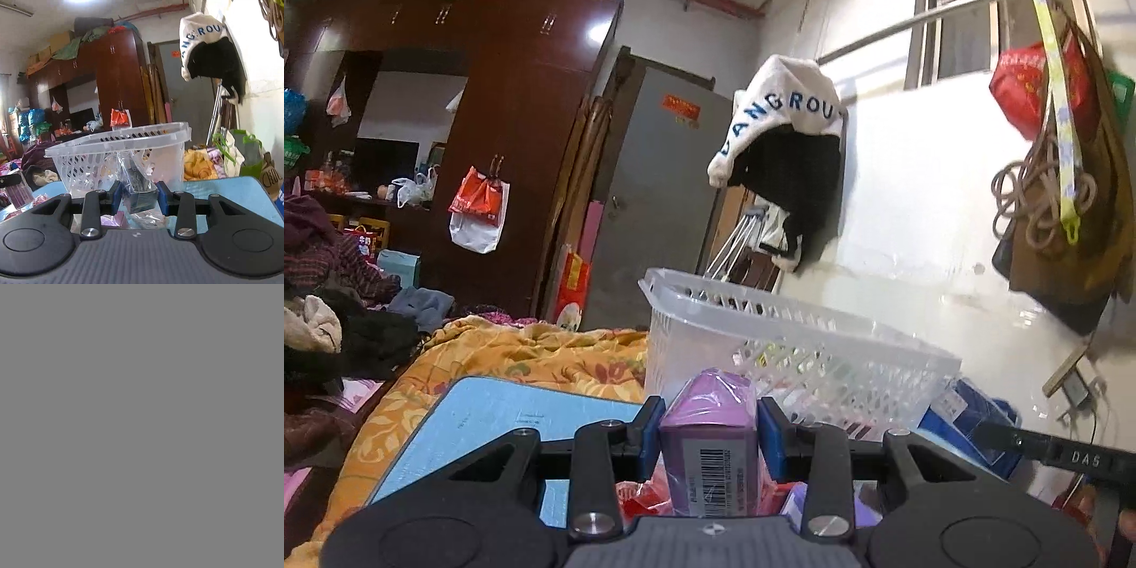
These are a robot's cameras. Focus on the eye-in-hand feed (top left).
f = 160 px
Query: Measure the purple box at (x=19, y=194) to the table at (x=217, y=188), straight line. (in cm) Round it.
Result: About 35 centimetres, straight-line.
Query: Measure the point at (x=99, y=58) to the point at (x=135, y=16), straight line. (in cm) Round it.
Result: About 117 centimetres, straight-line.
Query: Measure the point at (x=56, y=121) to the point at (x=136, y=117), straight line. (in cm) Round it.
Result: About 174 centimetres, straight-line.
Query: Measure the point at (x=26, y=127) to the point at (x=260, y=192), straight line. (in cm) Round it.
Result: About 363 centimetres, straight-line.
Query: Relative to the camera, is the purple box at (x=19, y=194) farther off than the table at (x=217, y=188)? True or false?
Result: False
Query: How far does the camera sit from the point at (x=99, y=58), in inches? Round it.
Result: Roughly 95 inches from the viewpoint.
